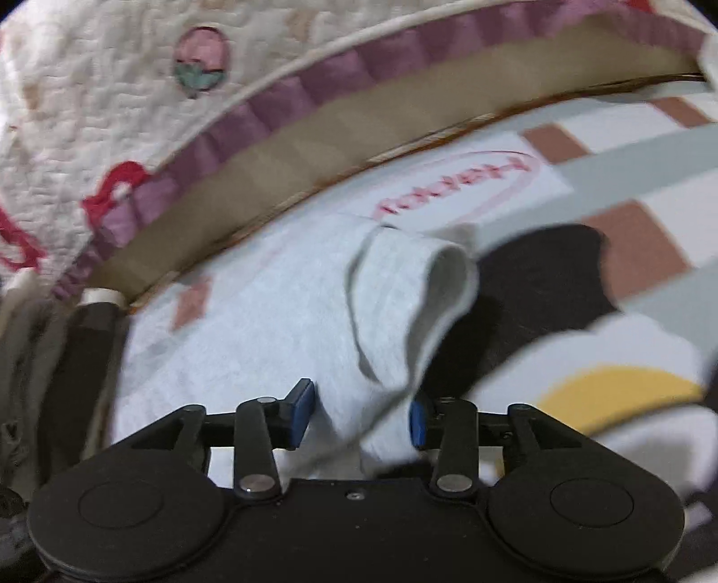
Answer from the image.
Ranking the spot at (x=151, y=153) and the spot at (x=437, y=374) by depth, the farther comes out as the spot at (x=151, y=153).
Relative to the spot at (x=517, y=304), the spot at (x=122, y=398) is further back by 172 mm.
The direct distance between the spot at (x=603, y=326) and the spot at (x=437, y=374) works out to 99 mm.
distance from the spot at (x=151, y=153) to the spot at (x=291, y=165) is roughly 163 mm
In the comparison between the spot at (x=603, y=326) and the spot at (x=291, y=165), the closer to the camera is the spot at (x=603, y=326).
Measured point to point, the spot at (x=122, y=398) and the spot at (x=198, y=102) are 363 mm apart.
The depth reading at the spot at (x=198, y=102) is 261 mm.
